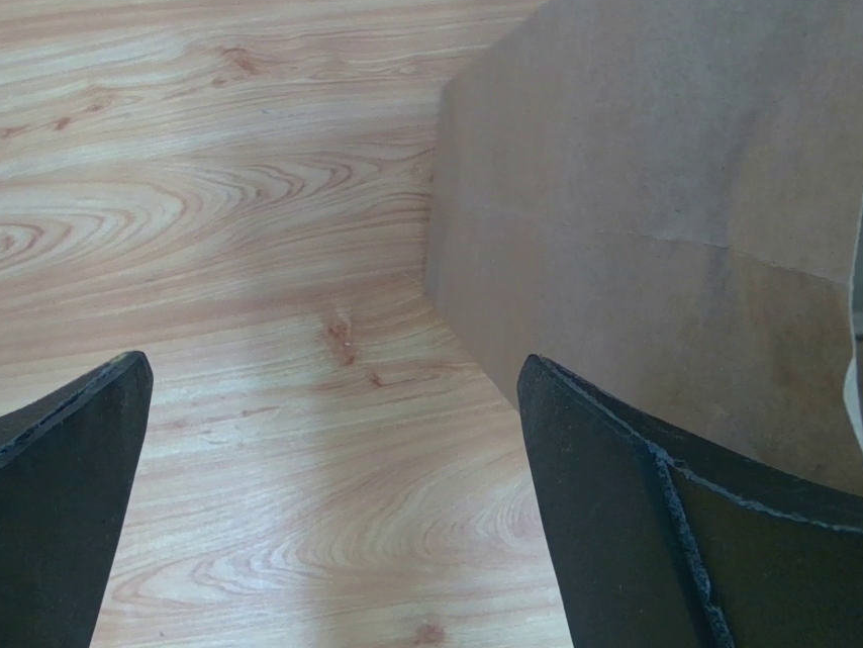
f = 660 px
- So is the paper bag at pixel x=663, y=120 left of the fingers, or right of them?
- Right.
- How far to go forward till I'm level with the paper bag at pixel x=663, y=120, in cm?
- Approximately 4.0 cm.
